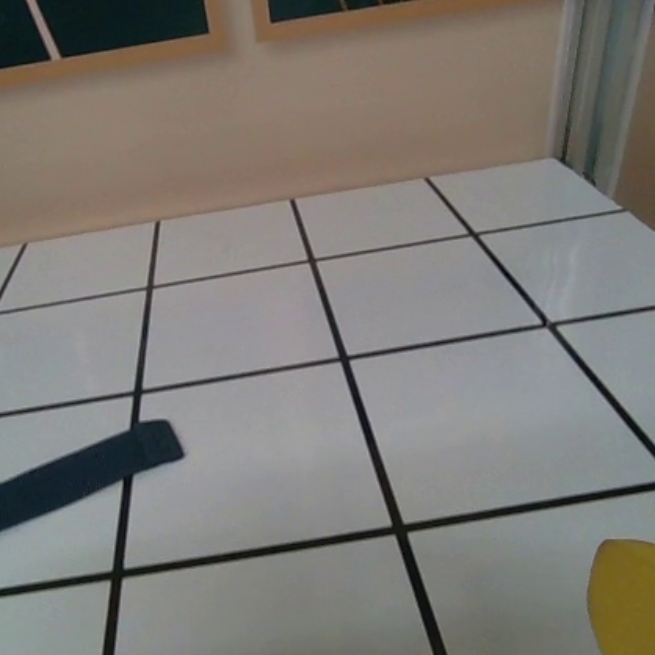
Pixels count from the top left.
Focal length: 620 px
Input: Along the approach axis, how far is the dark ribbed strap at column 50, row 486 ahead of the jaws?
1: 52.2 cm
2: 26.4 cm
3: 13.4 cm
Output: 3
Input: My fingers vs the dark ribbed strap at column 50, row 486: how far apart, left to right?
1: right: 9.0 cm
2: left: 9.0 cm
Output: 2
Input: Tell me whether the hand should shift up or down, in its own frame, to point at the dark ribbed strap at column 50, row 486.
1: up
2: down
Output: 2
